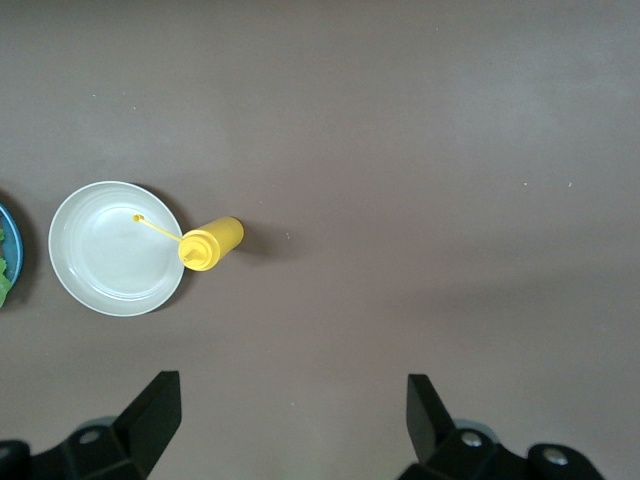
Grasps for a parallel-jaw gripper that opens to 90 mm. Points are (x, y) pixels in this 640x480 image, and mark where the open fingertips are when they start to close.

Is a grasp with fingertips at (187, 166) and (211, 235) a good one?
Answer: No

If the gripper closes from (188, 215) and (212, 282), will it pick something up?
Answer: Yes

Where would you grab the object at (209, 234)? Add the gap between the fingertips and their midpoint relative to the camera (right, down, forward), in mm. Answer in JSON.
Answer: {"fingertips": [[197, 222], [204, 272]], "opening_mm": 60, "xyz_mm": [-142, 8, 450]}

